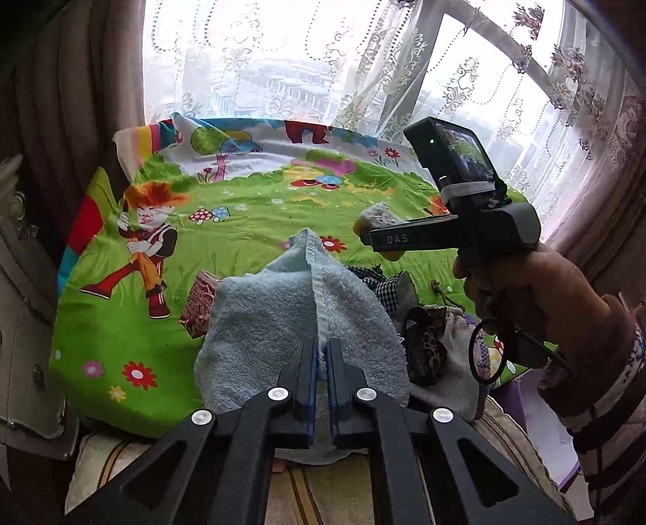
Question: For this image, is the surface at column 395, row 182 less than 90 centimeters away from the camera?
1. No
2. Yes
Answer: 2.

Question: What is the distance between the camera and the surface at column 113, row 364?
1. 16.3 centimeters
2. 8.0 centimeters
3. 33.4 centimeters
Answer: 1.

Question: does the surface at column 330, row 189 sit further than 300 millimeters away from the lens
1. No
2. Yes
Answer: 2.

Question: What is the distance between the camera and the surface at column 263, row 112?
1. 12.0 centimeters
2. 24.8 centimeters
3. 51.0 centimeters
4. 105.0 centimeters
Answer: 3.

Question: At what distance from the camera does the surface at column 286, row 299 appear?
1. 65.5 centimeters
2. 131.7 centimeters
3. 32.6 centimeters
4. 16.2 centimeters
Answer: 4.

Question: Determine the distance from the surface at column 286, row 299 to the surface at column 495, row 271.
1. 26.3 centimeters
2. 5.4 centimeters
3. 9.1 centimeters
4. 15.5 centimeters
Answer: 4.

